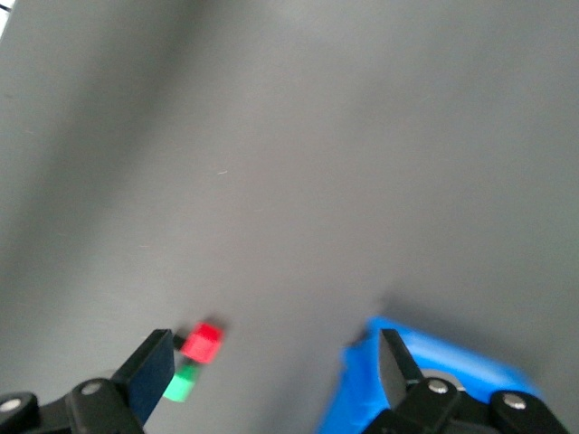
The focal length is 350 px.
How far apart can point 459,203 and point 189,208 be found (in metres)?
0.38

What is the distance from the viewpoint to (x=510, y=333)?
0.55m

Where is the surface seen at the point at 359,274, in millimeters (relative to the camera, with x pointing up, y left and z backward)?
(-82, -99, -512)

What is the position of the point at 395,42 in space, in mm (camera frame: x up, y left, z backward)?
(233, -138, -461)

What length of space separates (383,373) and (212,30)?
445mm

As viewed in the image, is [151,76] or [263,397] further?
[263,397]

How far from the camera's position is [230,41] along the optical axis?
1.453ft

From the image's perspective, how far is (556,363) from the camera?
56.8cm

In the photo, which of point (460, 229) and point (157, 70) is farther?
point (460, 229)

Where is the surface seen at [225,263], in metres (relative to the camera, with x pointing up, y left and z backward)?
(-0.063, 0.093, -0.492)

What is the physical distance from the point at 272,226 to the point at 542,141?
0.41m

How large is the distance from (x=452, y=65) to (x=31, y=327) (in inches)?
26.97

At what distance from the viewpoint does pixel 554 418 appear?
9.0 centimetres

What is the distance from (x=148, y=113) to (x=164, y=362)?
0.39 metres

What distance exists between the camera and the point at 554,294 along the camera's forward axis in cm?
54.7

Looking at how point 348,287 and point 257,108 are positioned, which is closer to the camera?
point 257,108

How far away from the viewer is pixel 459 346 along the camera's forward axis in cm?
54.7

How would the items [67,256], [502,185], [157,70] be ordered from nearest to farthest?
1. [157,70]
2. [67,256]
3. [502,185]

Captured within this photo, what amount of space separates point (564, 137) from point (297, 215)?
0.41 meters

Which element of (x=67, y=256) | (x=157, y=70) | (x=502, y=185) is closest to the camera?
(x=157, y=70)

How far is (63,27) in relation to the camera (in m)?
0.42

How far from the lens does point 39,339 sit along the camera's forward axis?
1.595ft

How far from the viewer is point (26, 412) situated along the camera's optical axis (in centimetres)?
9.5
